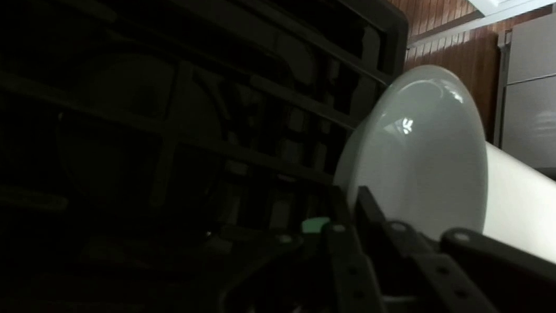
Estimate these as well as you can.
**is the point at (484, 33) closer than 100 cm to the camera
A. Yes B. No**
B

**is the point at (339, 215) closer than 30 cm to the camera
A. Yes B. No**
A

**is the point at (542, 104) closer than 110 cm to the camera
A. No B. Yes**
A

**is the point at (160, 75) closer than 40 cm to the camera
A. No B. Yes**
B

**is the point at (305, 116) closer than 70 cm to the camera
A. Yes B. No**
A

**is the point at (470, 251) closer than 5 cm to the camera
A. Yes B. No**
B

